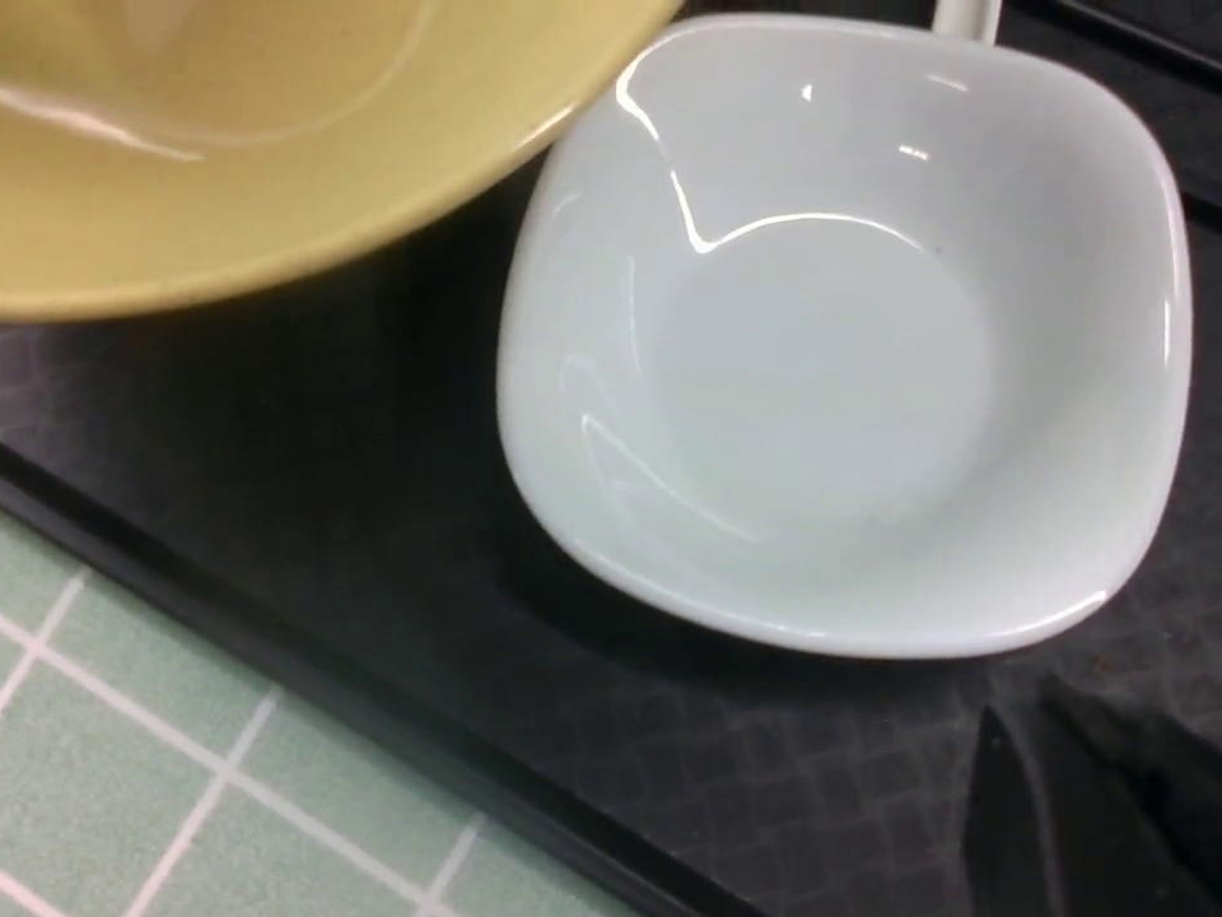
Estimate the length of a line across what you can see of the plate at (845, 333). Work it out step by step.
Actual size: about 12.8 cm
Edges: (500, 329), (1192, 329)
Size in the image = 1192 - 500 = 692 px
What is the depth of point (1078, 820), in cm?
8.8
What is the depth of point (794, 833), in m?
0.218
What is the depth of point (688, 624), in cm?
23.0
